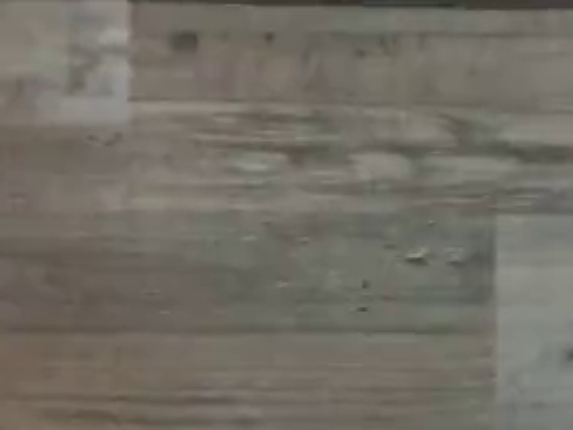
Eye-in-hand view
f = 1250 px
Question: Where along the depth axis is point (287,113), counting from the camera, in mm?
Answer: 858

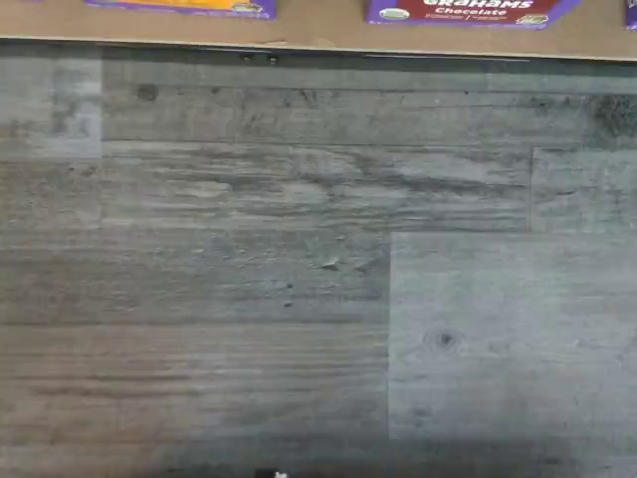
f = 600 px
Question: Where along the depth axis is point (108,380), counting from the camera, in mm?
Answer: 518

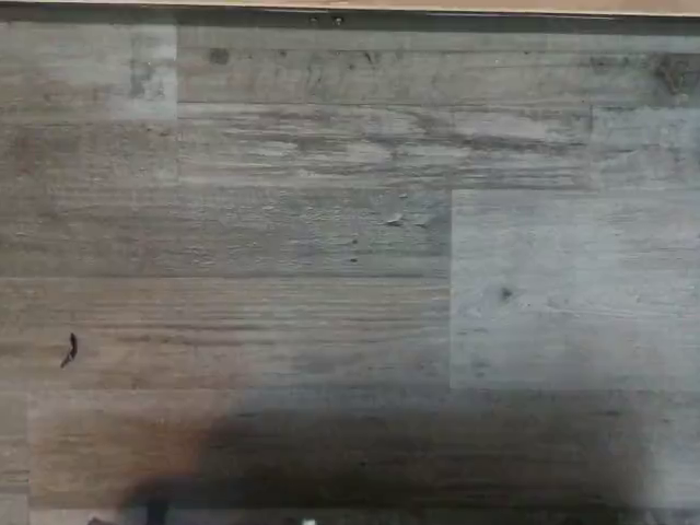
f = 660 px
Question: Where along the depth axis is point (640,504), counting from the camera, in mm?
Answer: 621

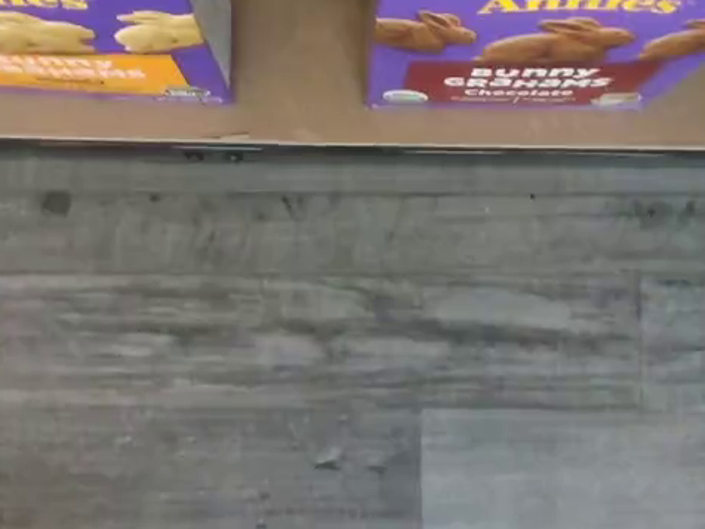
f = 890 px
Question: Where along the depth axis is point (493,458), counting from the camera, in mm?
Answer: 505

